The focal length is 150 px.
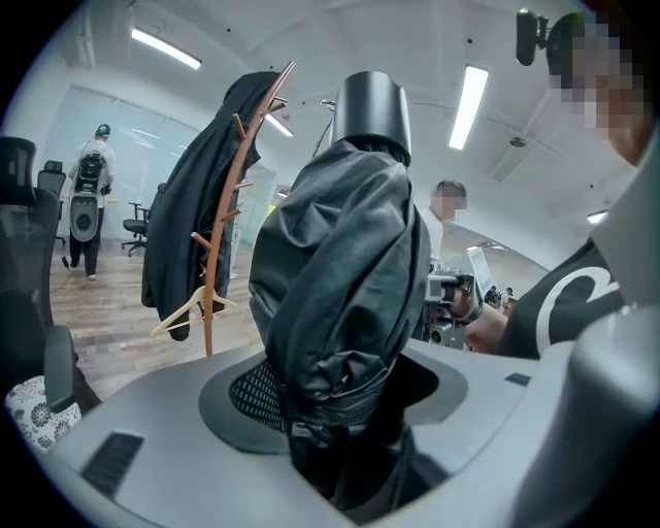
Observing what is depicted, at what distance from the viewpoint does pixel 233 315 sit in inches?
59.46

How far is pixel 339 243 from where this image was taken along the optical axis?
6.9cm

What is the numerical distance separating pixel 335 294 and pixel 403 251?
0.130ft

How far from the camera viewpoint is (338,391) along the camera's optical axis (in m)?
0.071

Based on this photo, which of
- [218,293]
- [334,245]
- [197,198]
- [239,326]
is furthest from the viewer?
[239,326]

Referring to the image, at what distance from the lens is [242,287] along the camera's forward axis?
2168 mm

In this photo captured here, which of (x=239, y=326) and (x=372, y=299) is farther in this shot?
(x=239, y=326)

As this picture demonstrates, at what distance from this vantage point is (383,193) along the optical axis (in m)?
0.072

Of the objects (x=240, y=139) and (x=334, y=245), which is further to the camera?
(x=240, y=139)

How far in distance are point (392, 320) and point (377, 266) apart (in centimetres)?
2.8

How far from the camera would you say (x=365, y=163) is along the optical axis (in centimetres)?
7.5

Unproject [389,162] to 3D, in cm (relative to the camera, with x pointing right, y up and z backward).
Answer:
(3.3, 5.7, -7.5)

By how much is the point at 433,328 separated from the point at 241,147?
0.690 m

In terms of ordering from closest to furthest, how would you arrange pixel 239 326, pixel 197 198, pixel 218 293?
1. pixel 197 198
2. pixel 218 293
3. pixel 239 326

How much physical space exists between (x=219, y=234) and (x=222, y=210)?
0.084 metres

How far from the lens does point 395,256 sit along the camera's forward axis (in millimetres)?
72

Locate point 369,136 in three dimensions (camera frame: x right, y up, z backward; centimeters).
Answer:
(2.5, 8.1, -8.1)

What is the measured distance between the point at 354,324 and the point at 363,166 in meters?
0.082

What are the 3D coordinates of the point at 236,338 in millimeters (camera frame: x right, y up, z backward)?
(-872, -692, -1229)

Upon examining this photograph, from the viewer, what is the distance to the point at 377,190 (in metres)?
0.071

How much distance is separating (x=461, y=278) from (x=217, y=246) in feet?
2.162

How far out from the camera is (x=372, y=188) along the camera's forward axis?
73mm

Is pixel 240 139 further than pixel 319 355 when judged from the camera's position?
Yes
